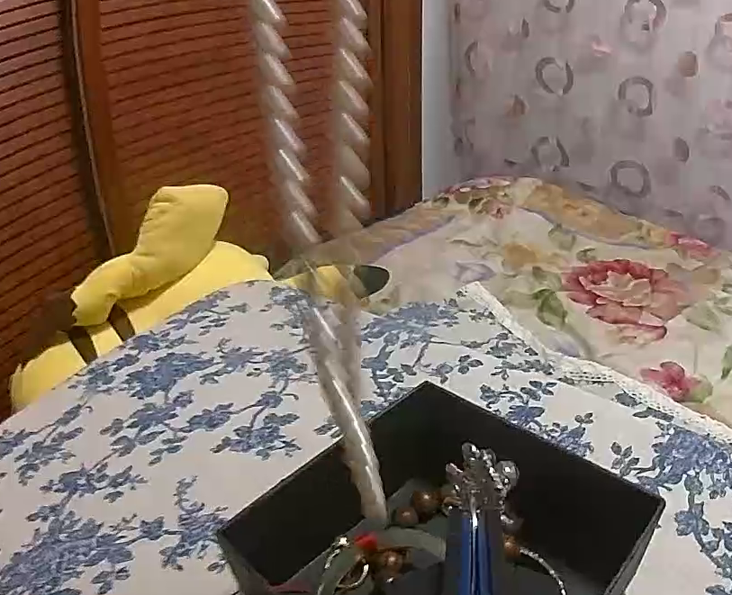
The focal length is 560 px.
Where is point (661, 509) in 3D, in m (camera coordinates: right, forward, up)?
(0.113, 0.180, -0.080)

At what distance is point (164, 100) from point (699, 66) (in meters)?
1.655

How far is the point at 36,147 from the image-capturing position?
2.485ft

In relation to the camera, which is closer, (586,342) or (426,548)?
(426,548)

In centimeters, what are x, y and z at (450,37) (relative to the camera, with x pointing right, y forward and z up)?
(30.0, 211.6, 109.4)

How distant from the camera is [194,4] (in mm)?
859

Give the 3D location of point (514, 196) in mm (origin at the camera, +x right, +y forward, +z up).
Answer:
(361, 1341, 259)

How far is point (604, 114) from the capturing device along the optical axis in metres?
1.842

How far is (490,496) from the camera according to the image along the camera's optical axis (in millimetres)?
125

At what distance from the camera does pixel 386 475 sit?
0.861 feet

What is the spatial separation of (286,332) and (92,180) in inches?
25.05

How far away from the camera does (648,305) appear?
96.2 centimetres

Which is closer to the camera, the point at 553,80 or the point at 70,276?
the point at 70,276

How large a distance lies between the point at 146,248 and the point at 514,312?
60.8 centimetres

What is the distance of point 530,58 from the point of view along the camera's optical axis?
1937 millimetres

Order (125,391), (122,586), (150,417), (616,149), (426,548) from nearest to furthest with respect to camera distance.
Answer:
(426,548) < (122,586) < (150,417) < (125,391) < (616,149)

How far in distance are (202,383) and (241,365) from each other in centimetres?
3.3

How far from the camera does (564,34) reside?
1.811 m

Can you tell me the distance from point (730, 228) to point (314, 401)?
1.907 m

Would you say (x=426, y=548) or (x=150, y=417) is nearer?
(x=426, y=548)

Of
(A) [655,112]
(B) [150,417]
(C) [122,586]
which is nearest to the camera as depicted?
(C) [122,586]

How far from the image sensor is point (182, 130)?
36.53 inches

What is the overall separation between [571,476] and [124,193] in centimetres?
86.1
